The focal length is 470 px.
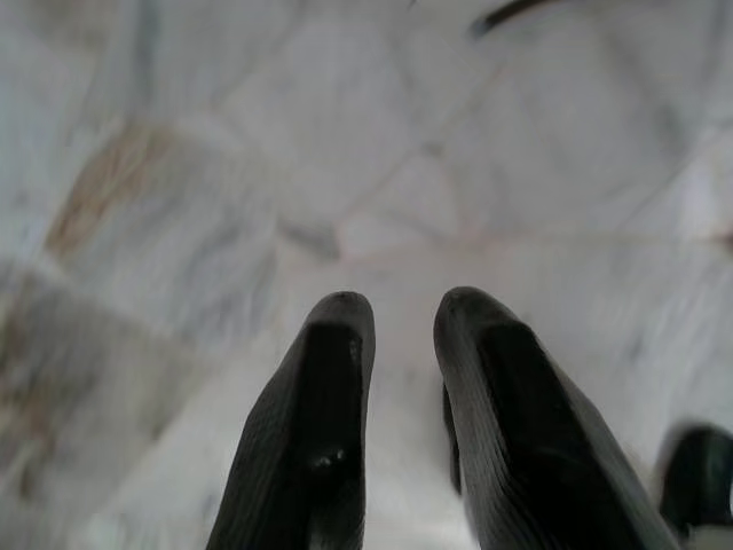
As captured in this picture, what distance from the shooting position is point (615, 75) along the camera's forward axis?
2.772ft

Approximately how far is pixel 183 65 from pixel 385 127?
400 mm

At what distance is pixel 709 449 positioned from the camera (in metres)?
0.66

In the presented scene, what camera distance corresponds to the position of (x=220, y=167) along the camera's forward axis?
840mm

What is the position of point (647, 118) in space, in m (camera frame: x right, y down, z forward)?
(0.488, -0.279, 0.829)

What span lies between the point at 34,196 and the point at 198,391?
0.48 m

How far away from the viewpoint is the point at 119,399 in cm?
81.6

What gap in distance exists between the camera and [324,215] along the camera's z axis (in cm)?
79.6

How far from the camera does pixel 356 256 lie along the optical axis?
2.514ft

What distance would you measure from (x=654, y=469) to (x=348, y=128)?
0.71m

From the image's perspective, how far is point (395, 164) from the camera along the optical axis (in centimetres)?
81.0

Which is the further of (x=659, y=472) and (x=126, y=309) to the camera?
(x=126, y=309)

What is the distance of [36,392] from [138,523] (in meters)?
0.30

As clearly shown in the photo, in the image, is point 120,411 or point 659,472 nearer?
point 659,472

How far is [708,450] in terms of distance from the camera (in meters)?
0.65

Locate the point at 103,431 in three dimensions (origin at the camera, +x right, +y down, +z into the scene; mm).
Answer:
(-464, 268, 816)

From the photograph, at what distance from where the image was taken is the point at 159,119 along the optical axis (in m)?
0.86

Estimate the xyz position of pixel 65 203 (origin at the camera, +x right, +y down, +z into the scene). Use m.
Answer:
(-0.556, -0.134, 0.855)

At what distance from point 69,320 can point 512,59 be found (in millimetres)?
925

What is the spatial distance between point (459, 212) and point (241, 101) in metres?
0.45

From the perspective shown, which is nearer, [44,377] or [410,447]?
[410,447]
